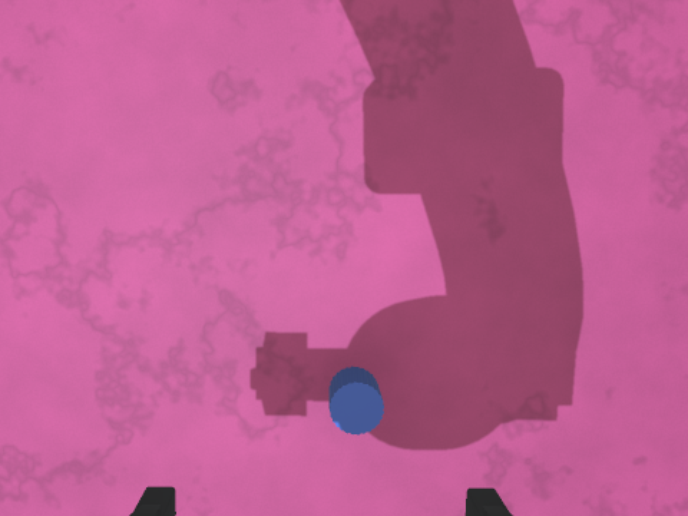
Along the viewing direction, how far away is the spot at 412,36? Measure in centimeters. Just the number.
22.4
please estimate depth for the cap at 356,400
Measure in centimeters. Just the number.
22.0
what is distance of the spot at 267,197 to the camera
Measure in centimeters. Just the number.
22.9
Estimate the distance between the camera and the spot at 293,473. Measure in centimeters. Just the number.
24.4
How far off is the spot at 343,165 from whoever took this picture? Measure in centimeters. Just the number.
22.9
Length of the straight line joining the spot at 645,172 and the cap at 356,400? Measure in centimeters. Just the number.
16.3
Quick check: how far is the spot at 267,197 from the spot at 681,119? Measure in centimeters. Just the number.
18.5
